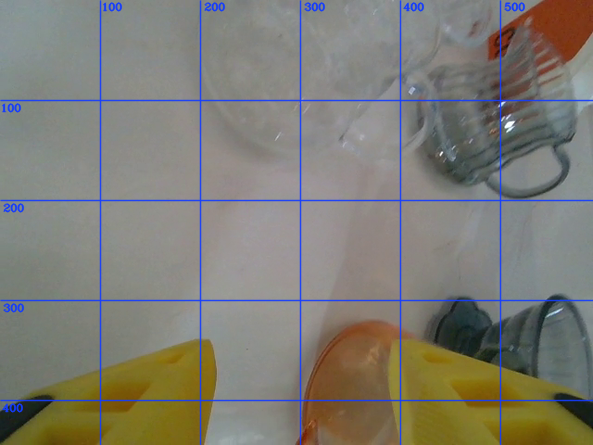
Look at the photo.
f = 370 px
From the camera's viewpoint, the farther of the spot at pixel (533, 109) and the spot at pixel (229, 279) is the spot at pixel (533, 109).
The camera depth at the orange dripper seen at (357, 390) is 9.4 inches.
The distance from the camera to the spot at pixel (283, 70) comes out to 9.3 inches.
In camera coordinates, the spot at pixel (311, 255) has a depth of 9.1 inches.
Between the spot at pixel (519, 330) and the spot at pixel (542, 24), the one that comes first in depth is the spot at pixel (519, 330).
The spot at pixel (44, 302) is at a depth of 5.8 inches.
